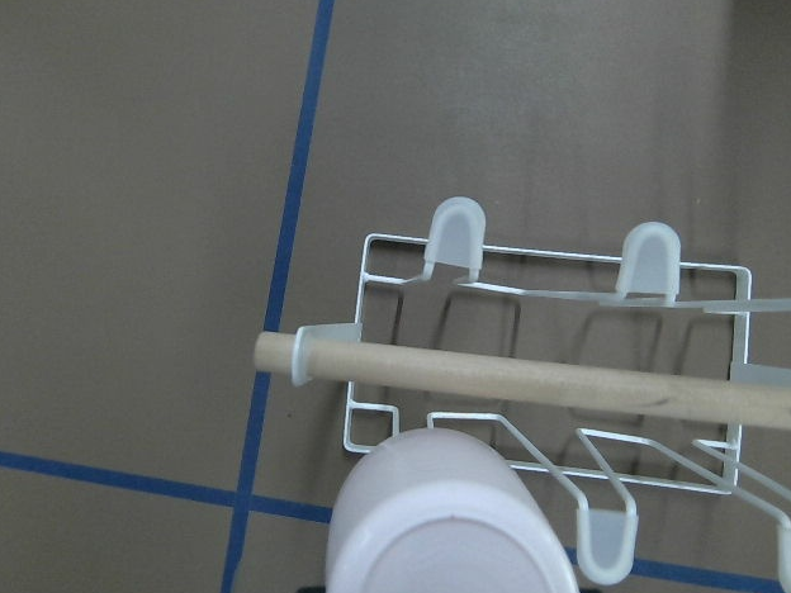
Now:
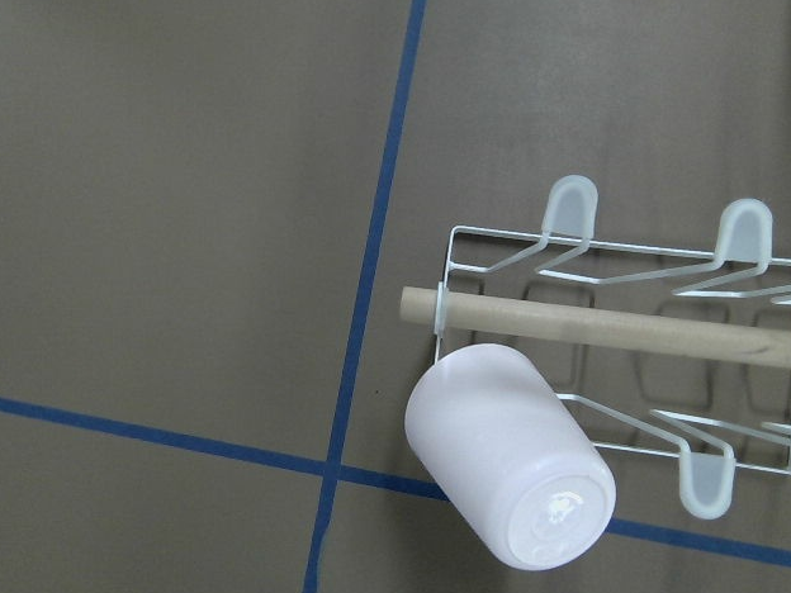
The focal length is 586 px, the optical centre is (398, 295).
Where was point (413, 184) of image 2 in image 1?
[326, 187]
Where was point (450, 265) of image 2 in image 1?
[365, 277]
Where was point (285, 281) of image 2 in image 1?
[188, 296]
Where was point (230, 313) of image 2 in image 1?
[128, 332]
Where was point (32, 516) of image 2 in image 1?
out of view
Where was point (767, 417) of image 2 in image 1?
[700, 432]
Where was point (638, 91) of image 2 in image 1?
[566, 83]
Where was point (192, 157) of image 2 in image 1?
[82, 160]
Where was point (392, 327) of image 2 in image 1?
hidden
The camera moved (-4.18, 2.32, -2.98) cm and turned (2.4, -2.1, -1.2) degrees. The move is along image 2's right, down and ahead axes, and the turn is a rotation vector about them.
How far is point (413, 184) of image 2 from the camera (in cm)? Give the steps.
Match in image 1: (326, 187)
Lens distortion: small
Corrected for the turn = (326, 187) rotated by (-2.4, 2.1, 1.2) degrees = (350, 211)
Disparity in x = 350 - 413 = -63 px
Pixels from centre = 350 - 398 = -48 px
Depth = (focal length * move right - pixels from centre * move ahead) / disparity = (586 * (-4.18) - (-48) * (-2.98)) / (-63) = (-2449.48 - 143.04) / (-63) = -2592.52 / (-63) = 41.2 cm
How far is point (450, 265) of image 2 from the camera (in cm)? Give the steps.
Match in image 1: (365, 277)
Lens distortion: small
Corrected for the turn = (365, 277) rotated by (-2.4, 2.1, 1.2) degrees = (387, 301)
Disparity in x = 387 - 450 = -63 px
Pixels from centre = 387 - 398 = -11 px
Depth = (focal length * move right - pixels from centre * move ahead) / disparity = (586 * (-4.18) - (-11) * (-2.98)) / (-63) = (-2449.48 - 32.78) / (-63) = -2482.26 / (-63) = 39.4 cm
